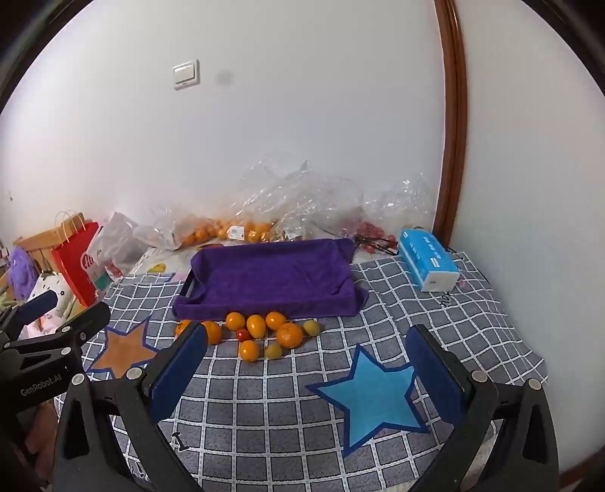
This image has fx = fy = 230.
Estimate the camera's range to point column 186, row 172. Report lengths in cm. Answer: 62.4
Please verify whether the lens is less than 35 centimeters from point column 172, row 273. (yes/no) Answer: No
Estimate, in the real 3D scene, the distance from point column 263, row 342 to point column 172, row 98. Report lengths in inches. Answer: 28.3
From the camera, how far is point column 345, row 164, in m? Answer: 0.630
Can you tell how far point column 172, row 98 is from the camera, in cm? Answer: 49.3
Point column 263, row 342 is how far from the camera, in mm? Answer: 358
